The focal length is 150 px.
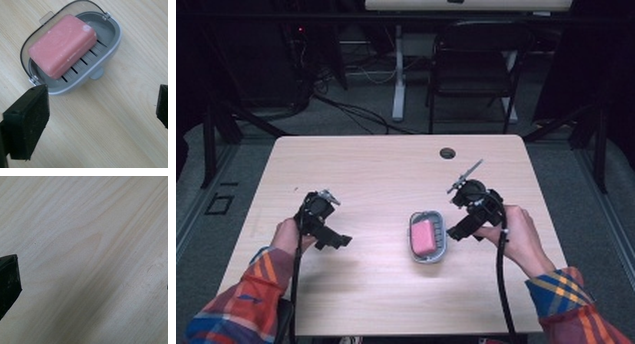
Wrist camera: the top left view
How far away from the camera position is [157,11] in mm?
245

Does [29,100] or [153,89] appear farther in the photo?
[153,89]

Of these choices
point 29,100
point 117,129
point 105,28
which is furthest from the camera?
point 117,129

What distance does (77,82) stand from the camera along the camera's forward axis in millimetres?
178

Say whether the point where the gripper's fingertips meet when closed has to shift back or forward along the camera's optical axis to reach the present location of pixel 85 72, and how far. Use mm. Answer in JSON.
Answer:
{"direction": "forward", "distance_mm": 66}

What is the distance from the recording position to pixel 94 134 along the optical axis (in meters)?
0.229

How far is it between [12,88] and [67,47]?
0.117 meters

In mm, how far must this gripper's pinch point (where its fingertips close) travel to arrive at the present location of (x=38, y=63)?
102

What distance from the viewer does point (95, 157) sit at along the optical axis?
0.226 metres

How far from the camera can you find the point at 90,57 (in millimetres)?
196

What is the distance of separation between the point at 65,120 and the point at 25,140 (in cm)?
16.4

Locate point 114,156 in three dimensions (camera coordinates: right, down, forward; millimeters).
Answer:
(46, 109, 227)

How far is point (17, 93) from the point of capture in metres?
0.233

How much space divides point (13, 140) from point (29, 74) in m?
0.133

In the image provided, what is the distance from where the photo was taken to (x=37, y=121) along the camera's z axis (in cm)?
8.0

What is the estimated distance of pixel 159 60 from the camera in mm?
239

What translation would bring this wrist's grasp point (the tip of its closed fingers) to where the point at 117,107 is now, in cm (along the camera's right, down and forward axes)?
(3.8, 3.0, 12.0)

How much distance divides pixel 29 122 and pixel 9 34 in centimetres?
21.5

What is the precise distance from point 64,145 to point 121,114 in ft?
0.318

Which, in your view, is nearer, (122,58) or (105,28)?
(105,28)

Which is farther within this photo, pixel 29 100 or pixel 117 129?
pixel 117 129

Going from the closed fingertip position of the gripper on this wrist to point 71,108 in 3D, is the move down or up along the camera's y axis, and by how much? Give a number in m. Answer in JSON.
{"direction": "down", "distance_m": 0.031}

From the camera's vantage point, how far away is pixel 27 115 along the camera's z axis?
0.069 meters

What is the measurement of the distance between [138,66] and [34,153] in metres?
0.207

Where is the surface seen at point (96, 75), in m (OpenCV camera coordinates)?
(0.015, -0.010, 0.178)

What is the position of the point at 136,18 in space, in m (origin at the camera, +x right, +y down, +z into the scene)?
(0.085, -0.107, 0.244)

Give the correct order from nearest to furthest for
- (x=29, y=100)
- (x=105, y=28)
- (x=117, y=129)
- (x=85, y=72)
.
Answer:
(x=29, y=100)
(x=85, y=72)
(x=105, y=28)
(x=117, y=129)
